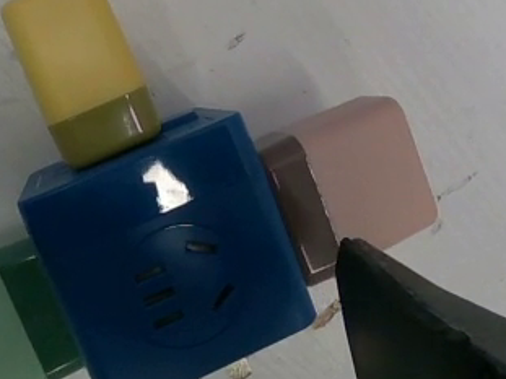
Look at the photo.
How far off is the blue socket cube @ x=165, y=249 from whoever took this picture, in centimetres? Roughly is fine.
approximately 15 cm

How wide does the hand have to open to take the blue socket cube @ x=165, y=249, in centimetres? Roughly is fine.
approximately 6 cm

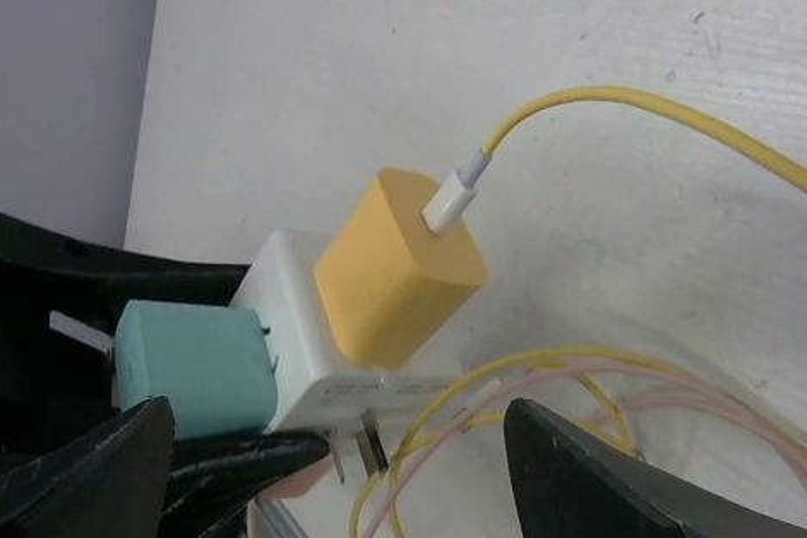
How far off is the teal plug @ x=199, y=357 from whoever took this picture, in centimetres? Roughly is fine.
approximately 20 cm

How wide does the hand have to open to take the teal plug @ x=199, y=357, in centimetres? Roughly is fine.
approximately 5 cm

